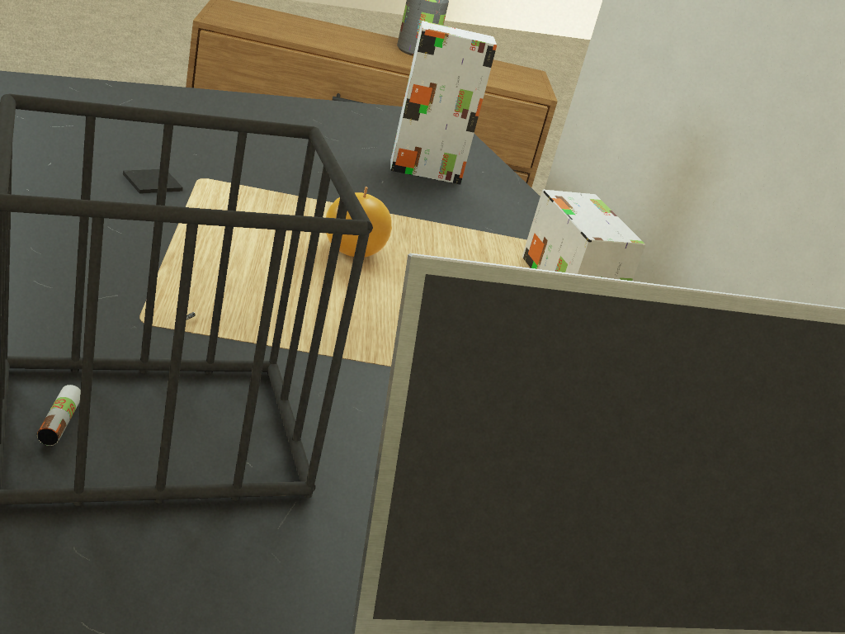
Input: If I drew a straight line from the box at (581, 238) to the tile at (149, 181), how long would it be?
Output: It's about 43.4 cm.
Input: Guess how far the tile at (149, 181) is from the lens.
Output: That's 100.1 cm.
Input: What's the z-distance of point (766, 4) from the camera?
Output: 116.0 cm or so.
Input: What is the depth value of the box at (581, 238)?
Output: The box at (581, 238) sits about 93.9 cm away.
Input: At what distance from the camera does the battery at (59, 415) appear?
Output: Roughly 64.5 cm.
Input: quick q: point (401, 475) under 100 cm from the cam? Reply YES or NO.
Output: YES
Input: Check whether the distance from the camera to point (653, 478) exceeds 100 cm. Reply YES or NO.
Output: NO
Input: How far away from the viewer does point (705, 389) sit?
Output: It's 56.6 cm away.
